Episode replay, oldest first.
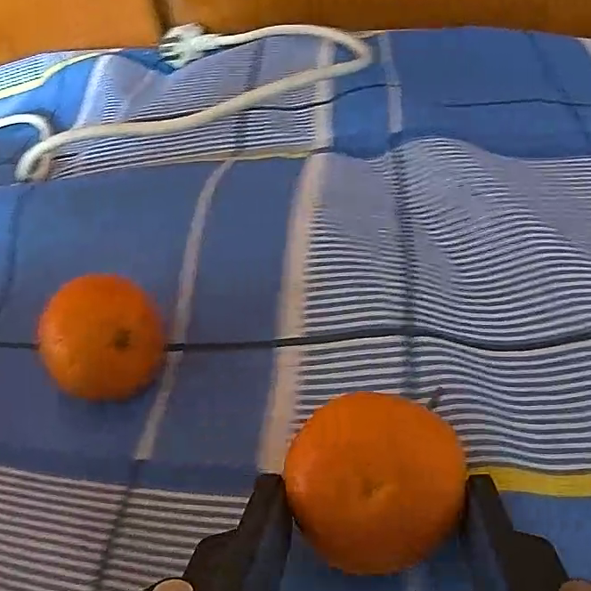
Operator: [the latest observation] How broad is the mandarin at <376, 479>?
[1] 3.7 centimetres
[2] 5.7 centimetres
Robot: 1
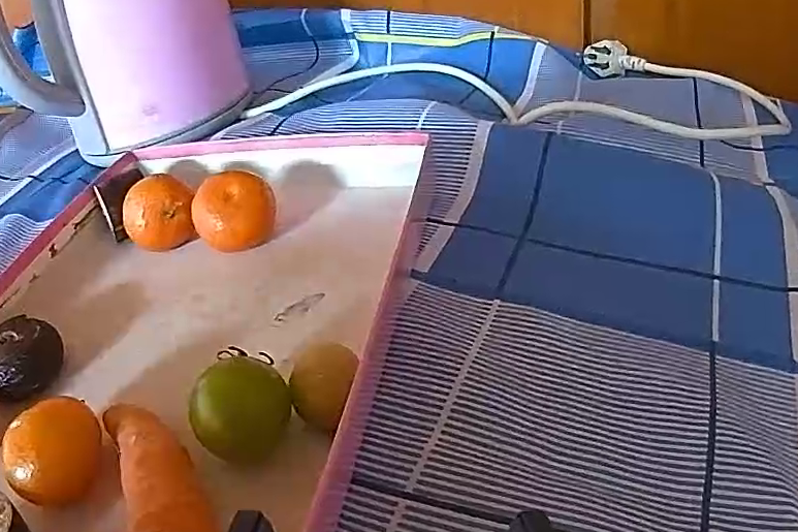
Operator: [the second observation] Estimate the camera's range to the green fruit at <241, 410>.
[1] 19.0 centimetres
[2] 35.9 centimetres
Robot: 1
